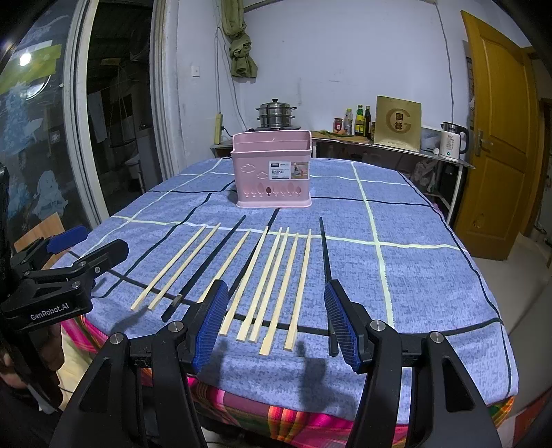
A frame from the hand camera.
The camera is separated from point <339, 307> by 0.090 m.
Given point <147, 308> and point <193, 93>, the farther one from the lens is point <193, 93>.
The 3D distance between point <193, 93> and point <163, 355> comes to 1.525 m.
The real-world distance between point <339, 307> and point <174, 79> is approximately 1.484 m.
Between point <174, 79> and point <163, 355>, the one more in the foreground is point <163, 355>.
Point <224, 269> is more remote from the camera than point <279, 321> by 0.068 m.
